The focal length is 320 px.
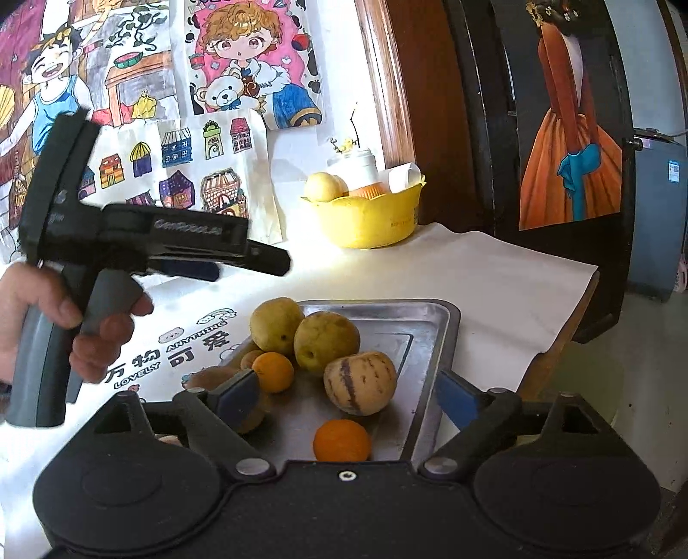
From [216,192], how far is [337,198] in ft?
0.698

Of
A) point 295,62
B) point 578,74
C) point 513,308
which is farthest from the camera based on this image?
point 578,74

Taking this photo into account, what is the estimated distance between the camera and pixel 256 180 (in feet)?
1.743

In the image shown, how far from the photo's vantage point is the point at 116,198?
38.8 centimetres

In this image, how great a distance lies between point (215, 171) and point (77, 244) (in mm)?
408

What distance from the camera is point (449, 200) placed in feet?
2.169

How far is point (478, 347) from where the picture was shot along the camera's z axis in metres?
0.260

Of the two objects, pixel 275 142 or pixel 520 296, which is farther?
pixel 275 142

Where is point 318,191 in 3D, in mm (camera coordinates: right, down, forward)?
(-45, -163, 480)

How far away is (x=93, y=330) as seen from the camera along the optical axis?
147 mm

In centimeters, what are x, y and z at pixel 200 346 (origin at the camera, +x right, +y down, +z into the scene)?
(-17.2, 5.9, 34.7)

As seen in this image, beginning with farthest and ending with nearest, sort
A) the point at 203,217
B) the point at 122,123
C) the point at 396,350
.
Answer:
the point at 122,123 > the point at 396,350 > the point at 203,217

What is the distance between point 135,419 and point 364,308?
286 millimetres

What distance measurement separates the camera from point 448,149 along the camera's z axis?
621 mm

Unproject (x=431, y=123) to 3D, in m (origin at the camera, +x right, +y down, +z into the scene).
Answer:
(0.171, -0.351, 0.571)

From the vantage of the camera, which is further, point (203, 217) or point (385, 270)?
point (385, 270)

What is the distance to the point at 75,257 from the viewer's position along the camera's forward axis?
134 mm

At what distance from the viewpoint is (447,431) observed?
18.7 centimetres

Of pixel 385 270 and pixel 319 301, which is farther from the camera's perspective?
pixel 385 270

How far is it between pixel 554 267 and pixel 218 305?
478 mm

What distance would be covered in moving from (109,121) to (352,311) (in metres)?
0.474

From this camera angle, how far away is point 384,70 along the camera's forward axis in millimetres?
497

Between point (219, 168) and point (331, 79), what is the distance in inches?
12.01
